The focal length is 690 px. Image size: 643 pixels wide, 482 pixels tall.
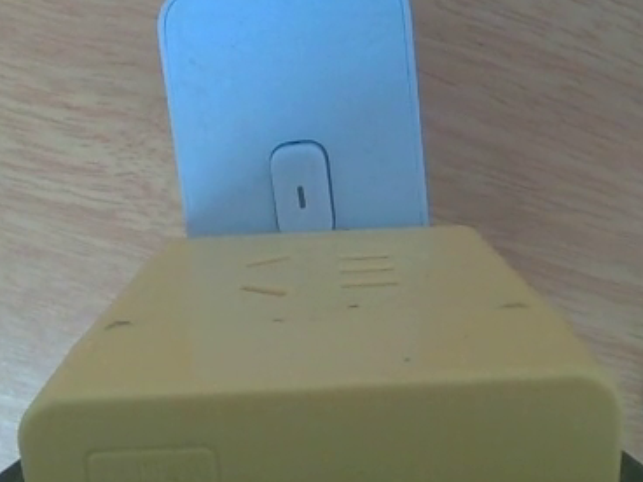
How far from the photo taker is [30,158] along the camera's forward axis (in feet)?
0.457

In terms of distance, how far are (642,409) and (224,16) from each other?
0.121 metres

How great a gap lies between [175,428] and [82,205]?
0.088 meters

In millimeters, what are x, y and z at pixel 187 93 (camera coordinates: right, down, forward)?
(-22, -24, 113)

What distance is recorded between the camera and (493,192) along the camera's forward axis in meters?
0.140

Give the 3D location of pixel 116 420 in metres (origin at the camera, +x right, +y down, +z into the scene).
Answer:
(-0.019, 0.017, 0.065)

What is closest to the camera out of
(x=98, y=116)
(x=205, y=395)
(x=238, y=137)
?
(x=205, y=395)

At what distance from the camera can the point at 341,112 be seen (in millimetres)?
114

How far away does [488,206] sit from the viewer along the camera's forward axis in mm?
141

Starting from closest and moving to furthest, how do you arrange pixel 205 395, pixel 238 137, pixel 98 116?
pixel 205 395 < pixel 238 137 < pixel 98 116

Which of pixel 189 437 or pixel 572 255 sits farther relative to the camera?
pixel 572 255

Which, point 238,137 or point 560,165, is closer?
point 238,137

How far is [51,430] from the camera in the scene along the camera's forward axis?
0.065 m

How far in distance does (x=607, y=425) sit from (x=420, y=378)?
0.74 inches

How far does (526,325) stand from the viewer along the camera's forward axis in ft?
0.246

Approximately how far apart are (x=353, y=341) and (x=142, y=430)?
0.023 meters

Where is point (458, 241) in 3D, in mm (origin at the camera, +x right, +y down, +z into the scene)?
(21, 0, 106)

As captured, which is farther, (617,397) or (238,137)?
(238,137)

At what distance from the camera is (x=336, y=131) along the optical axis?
114 millimetres

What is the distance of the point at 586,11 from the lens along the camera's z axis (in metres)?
0.132

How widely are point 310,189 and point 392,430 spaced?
5.9 centimetres

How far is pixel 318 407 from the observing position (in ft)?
0.210

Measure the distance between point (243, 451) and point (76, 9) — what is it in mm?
102
